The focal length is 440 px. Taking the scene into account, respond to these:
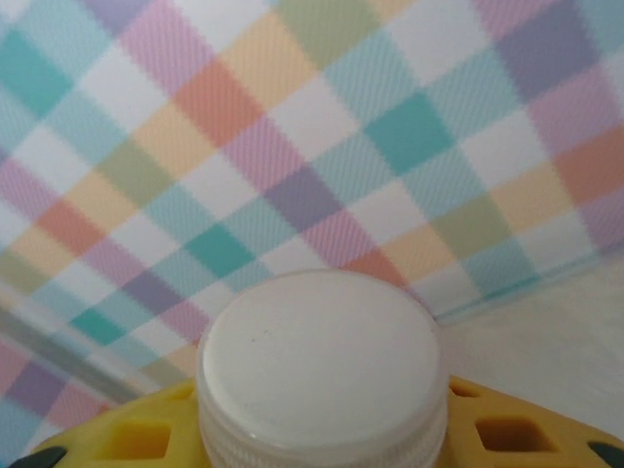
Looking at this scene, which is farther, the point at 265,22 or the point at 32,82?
the point at 32,82

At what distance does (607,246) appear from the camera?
0.62m

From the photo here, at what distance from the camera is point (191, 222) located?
67.4 centimetres

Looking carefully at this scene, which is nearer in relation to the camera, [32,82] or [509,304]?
[32,82]

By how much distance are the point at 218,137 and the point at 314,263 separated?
9.74 inches

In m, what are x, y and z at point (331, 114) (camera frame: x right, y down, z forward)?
(0.025, -0.151, 0.547)

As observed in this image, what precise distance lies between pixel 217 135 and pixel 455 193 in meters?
0.33

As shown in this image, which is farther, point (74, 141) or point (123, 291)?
point (123, 291)

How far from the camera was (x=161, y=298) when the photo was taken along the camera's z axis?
78.5 cm

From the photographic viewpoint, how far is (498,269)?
665 mm

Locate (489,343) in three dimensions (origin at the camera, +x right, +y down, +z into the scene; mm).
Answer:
(256, 158, 618)

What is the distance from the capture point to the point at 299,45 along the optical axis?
19.75 inches

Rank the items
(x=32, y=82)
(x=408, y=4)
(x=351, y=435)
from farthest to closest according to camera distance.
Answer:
(x=32, y=82) → (x=408, y=4) → (x=351, y=435)

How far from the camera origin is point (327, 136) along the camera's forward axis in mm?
566

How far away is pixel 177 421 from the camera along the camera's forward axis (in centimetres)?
7.1

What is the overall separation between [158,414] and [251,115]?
523 mm

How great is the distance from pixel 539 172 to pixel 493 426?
57.4 cm

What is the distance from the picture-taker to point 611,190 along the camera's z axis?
56.7cm

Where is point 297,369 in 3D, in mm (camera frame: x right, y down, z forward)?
(-2, 20, 63)

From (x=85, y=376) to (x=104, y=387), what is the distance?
0.157 ft

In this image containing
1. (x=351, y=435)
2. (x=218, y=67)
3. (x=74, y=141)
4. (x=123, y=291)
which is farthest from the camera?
(x=123, y=291)

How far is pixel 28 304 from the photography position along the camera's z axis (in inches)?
32.88

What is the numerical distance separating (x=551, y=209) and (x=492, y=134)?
14.9 centimetres
